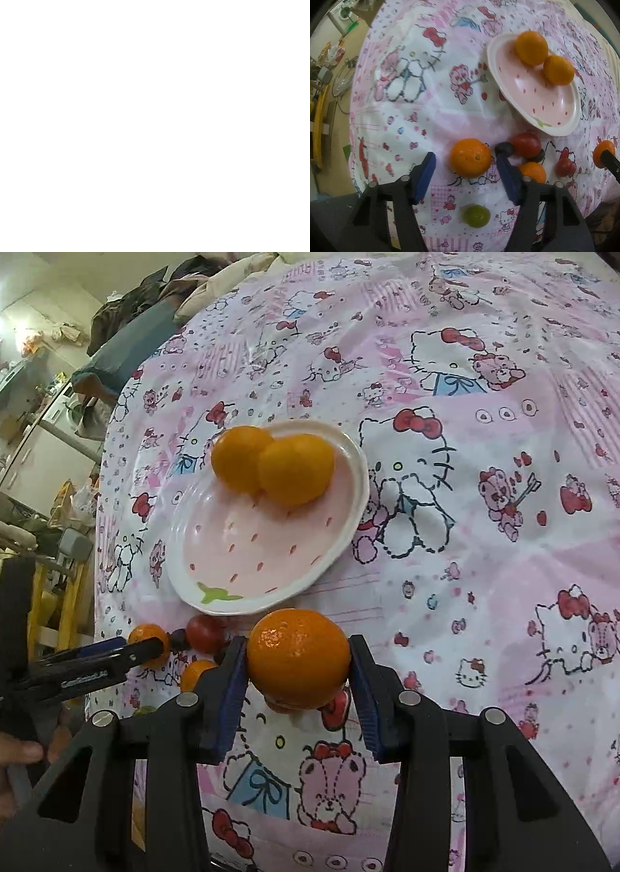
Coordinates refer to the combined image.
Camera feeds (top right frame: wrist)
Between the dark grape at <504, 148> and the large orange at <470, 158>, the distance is five centimetres.
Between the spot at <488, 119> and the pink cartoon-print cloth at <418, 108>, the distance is eight centimetres.
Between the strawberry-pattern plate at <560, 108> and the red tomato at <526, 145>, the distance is eleven centimetres.
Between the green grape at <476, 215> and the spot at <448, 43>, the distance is twenty-three centimetres.
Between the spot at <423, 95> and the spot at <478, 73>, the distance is eight centimetres.
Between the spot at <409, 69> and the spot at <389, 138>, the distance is nine centimetres.
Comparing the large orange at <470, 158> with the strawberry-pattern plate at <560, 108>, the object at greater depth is the strawberry-pattern plate.
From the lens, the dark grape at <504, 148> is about thirteen centimetres away.
